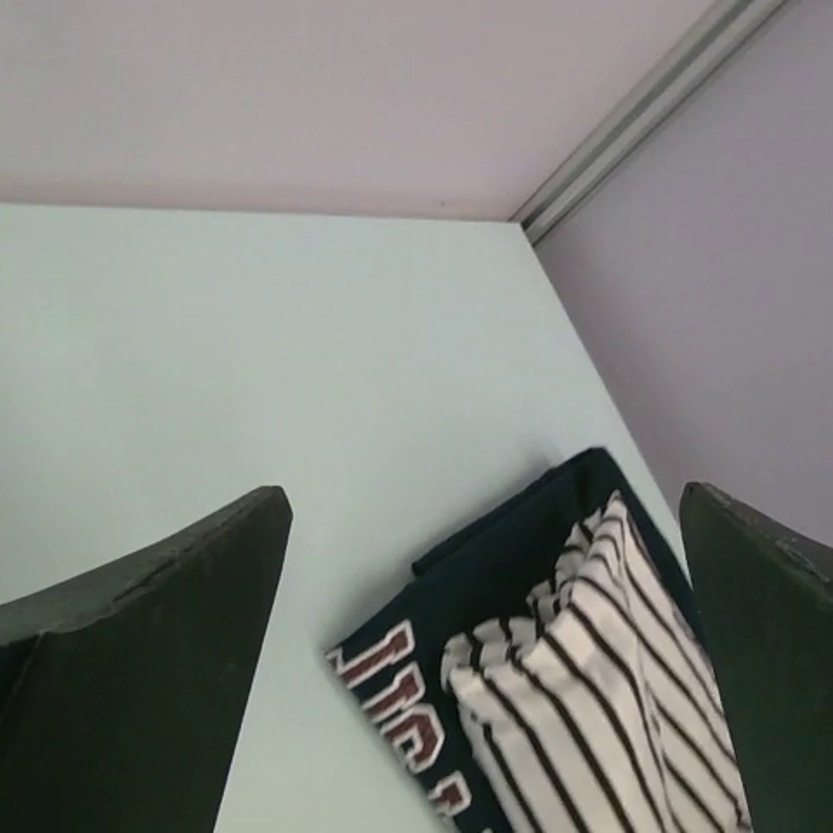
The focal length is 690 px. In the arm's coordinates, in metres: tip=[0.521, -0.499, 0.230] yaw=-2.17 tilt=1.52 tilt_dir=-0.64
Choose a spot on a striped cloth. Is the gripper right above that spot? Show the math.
Striped cloth: pixel (585, 695)
Where the gripper would land: (182, 692)
Offset right in the picture ≈ 0.160 m
Offset up in the picture ≈ 0.007 m
Picture right, in the arm's axes = (cos(yaw), sin(yaw)) = (cos(-2.17), sin(-2.17)) = (-0.564, -0.826)
Picture up, in the arm's axes = (-sin(yaw), cos(yaw)) = (0.826, -0.564)
Move = offset right × picture right + offset up × picture up = 0.160 × (-0.564, -0.826) + 0.007 × (0.826, -0.564) = (-0.084, -0.136) m
Target = tip + move = (0.521, -0.499) + (-0.084, -0.136) = (0.437, -0.635) m
Length of the move = √((-0.084)² + (-0.136)²) = 0.160 m
Lined up (within 0.02 m)? 0.160 ≥ 0.02, so no
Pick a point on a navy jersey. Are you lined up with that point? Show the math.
Navy jersey: pixel (478, 577)
Where the gripper would land: (182, 692)
Offset right in the picture ≈ 0.125 m
Offset up in the picture ≈ 0.069 m
Picture right, in the arm's axes = (cos(yaw), sin(yaw)) = (cos(-2.17), sin(-2.17)) = (-0.564, -0.826)
Picture up, in the arm's axes = (-sin(yaw), cos(yaw)) = (0.826, -0.564)
Move = offset right × picture right + offset up × picture up = 0.125 × (-0.564, -0.826) + 0.069 × (0.826, -0.564) = (-0.014, -0.142) m
Target = tip + move = (0.521, -0.499) + (-0.014, -0.142) = (0.507, -0.641) m
Length of the move = √((-0.014)² + (-0.142)²) = 0.143 m
Lined up (within 0.02 m)? 0.143 ≥ 0.02, so no
